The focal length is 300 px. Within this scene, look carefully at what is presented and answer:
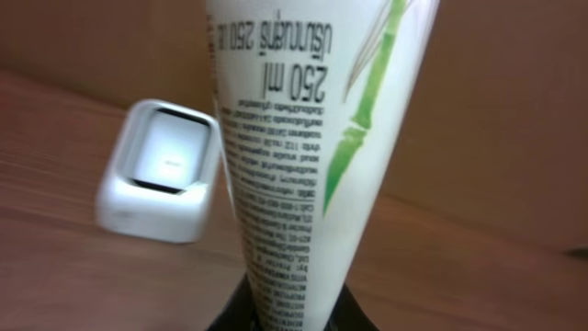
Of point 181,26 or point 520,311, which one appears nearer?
point 181,26

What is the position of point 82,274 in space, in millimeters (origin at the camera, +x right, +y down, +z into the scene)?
(-191, 101, 269)

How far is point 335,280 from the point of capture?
65 mm

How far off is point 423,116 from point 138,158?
0.33 metres

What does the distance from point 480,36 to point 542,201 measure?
35.2 cm

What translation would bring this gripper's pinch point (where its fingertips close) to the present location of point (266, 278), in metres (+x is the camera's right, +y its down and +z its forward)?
(-0.005, -0.010, -0.030)

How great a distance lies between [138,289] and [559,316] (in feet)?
1.98

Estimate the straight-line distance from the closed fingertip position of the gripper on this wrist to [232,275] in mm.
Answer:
247

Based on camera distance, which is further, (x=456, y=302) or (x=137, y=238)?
(x=456, y=302)

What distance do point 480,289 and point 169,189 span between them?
45.2 centimetres

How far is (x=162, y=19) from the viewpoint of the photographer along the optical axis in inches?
12.34

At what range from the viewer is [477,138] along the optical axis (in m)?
0.40

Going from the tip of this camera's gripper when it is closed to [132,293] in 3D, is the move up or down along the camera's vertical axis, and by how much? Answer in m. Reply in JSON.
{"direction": "down", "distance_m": 0.086}

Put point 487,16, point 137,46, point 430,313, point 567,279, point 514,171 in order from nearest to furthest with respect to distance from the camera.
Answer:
point 487,16
point 137,46
point 430,313
point 514,171
point 567,279

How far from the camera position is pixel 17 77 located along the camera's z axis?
1.176ft

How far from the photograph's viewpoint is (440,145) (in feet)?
1.35

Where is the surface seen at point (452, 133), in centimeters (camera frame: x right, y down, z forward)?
(21.4, -4.0, 39.4)

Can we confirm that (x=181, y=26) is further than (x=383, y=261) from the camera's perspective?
No

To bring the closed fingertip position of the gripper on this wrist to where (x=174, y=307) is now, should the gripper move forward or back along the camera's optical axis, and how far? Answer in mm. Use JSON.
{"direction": "forward", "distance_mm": 186}

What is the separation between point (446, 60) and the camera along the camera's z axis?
0.32m

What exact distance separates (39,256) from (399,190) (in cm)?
46.6

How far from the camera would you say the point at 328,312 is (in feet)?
0.20

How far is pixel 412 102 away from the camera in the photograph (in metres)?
0.36

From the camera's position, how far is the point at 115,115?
1.239 ft

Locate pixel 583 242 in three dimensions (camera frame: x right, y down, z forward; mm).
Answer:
(553, 148, 560)

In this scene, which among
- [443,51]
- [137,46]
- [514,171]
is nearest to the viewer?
[443,51]

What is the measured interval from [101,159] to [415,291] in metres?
0.42
